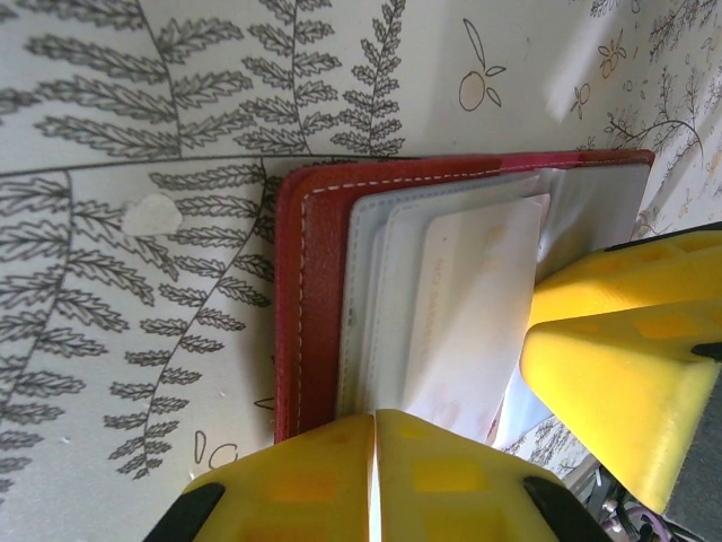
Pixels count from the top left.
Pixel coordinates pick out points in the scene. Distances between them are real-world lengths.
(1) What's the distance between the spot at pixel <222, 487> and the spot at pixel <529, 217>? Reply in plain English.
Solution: Around 9.1 centimeters.
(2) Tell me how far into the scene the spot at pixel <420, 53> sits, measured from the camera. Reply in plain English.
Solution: Close to 7.9 centimeters.
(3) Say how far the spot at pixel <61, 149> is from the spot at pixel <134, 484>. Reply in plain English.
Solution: Roughly 5.3 centimeters.
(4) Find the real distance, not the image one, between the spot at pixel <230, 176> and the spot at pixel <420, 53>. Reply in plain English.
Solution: 4.2 centimeters or so.
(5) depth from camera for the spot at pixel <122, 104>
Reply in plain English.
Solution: I'd say 5.2 centimeters.
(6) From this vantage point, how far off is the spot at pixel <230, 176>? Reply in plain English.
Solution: I'd say 6.4 centimeters.
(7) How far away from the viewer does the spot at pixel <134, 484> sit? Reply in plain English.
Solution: Roughly 7.0 centimeters.
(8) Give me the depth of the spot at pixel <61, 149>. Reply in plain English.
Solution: Looks like 4.9 centimeters.
